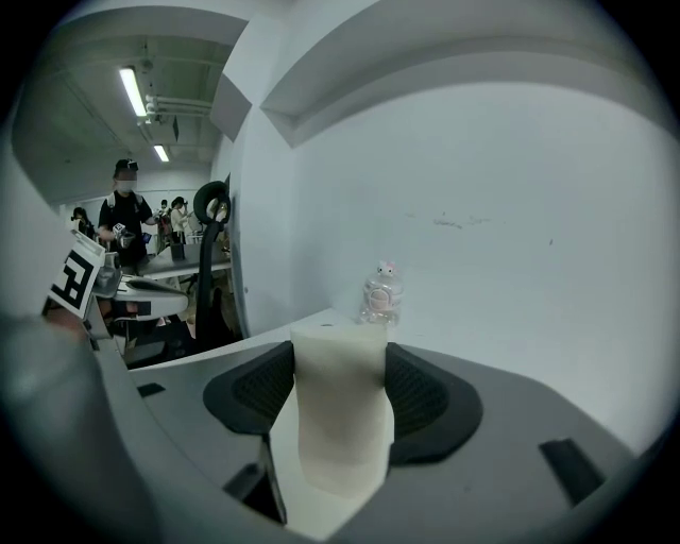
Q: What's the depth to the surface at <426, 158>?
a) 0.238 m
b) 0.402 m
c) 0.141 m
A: a) 0.238 m
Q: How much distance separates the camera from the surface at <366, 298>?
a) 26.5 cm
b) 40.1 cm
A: a) 26.5 cm
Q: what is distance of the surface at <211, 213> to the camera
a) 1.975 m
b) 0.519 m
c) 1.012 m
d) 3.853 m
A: b) 0.519 m
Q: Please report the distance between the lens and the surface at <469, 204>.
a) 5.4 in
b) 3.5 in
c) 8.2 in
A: c) 8.2 in
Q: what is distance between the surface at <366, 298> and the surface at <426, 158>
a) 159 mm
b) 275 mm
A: b) 275 mm
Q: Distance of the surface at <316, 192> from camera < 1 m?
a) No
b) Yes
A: b) Yes
